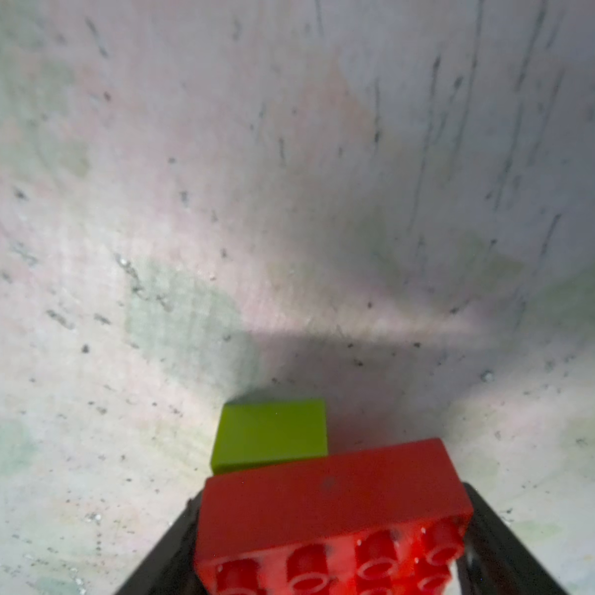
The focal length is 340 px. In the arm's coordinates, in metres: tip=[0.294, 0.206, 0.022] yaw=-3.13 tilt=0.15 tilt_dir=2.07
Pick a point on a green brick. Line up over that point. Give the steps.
Green brick: pixel (274, 432)
Spot straight below the gripper: (329, 498)
Gap right in the picture ≈ -0.014 m
Gap up in the picture ≈ 0.021 m
Picture right, in the arm's axes = (cos(yaw), sin(yaw)) = (cos(-3.13), sin(-3.13)) = (-1.000, -0.012)
Picture up, in the arm's axes = (-sin(yaw), cos(yaw)) = (0.012, -1.000)
Move = gap right × picture right + gap up × picture up = -0.014 × (-1.000, -0.012) + 0.021 × (0.012, -1.000) = (0.014, -0.021) m
Target = tip + move = (0.294, 0.206) + (0.014, -0.021) = (0.308, 0.185) m
Distance to move = √(0.014² + (-0.021)²) = 0.025 m
Lined up before moving (within 0.02 m)? 0.025 ≥ 0.02, so no
